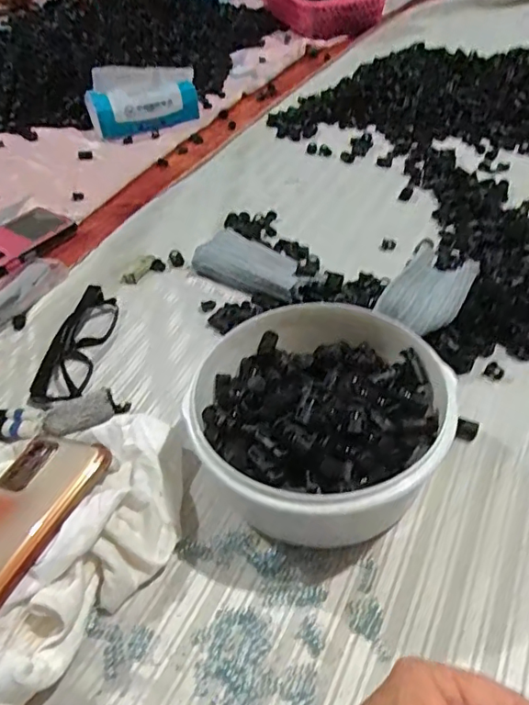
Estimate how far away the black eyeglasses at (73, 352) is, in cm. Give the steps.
Endpoints: (100, 286), (39, 406)
Physical size ~ 11.6 cm
Size in the image = sqrt((100 - 39)**2 + (406 - 286)**2) = 135 px
Focal length ~ 540 px
Depth = focal length * physical size / size in the image = 540 * 11.6 / 135 = 46.4 cm
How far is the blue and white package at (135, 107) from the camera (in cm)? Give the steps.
Endpoints: (86, 107), (196, 89)
Physical size ~ 16.9 cm
Size in the image = sqrt((196 - 86)**2 + (107 - 89)**2) = 111 px
Depth = focal length * physical size / size in the image = 540 * 16.9 / 111 = 82.2 cm
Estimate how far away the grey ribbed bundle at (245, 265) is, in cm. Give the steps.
Endpoints: (198, 246), (296, 286)
Physical size ~ 10.2 cm
Size in the image = sqrt((296 - 198)**2 + (286 - 246)**2) = 106 px
Depth = focal length * physical size / size in the image = 540 * 10.2 / 106 = 52.0 cm
